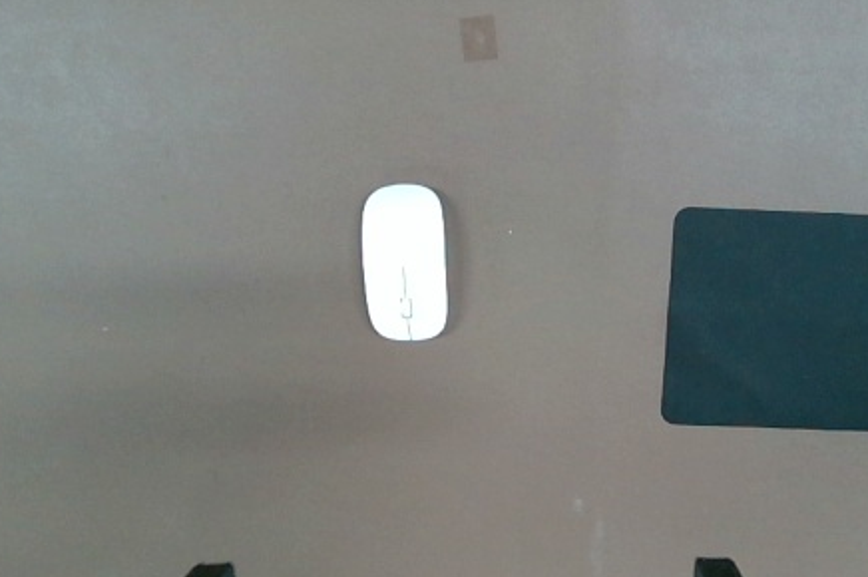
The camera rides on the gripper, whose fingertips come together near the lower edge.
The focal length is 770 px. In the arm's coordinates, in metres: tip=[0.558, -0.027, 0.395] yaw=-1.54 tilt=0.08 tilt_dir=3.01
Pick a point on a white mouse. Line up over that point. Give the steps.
White mouse: pixel (403, 223)
Where the gripper would land: (511, 273)
Gap right in the picture ≈ -0.075 m
Gap up in the picture ≈ 0.039 m
Picture right, in the arm's axes = (cos(yaw), sin(yaw)) = (cos(-1.54), sin(-1.54)) = (0.031, -1.000)
Picture up, in the arm's axes = (-sin(yaw), cos(yaw)) = (1.000, 0.031)
Move = gap right × picture right + gap up × picture up = -0.075 × (0.031, -1.000) + 0.039 × (1.000, 0.031) = (0.037, 0.076) m
Target = tip + move = (0.558, -0.027) + (0.037, 0.076) = (0.595, 0.049) m
Distance to move = √(0.037² + 0.076²) = 0.085 m
Lined up before the move (within 0.02 m)? 0.085 ≥ 0.02, so no
